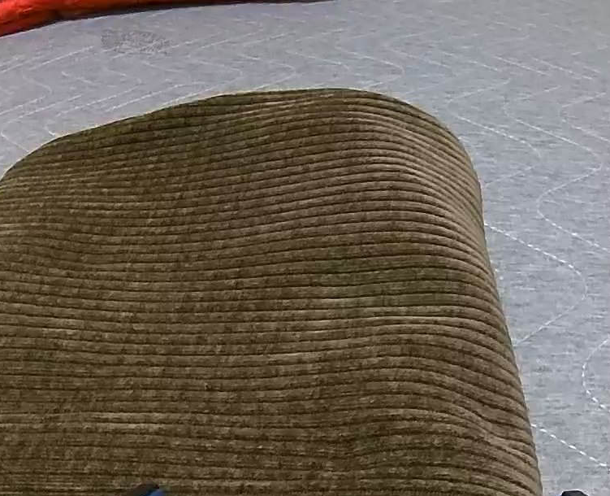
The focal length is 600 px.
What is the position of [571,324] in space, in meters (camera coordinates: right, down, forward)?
(0.142, 0.038, 0.300)

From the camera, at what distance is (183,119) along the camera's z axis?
1.072 feet

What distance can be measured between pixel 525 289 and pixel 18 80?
0.621 metres

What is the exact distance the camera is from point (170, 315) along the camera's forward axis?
0.237m

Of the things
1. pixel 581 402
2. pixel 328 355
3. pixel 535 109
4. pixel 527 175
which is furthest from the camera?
pixel 535 109

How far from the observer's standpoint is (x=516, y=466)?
182 mm

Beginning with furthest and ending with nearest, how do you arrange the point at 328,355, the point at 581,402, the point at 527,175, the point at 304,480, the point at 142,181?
the point at 527,175
the point at 142,181
the point at 581,402
the point at 328,355
the point at 304,480

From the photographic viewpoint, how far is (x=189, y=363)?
219 millimetres

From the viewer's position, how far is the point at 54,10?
0.812m

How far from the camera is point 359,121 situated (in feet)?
0.965

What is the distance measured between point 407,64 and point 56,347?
0.477 metres

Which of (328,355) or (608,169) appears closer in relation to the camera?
(328,355)

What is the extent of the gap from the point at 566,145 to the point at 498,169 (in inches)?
3.20

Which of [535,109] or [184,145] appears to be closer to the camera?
[184,145]

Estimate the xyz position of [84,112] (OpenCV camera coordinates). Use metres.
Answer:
(-0.217, -0.139, 0.566)

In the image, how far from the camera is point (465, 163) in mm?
319

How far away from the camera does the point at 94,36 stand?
743 mm

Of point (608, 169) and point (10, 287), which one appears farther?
point (608, 169)

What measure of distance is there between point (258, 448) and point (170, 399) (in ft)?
0.132

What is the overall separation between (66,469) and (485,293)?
6.74 inches

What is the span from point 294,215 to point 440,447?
12.4cm

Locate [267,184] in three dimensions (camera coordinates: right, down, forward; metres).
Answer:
(-0.018, -0.030, 0.283)

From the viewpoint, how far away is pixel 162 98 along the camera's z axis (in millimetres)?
571
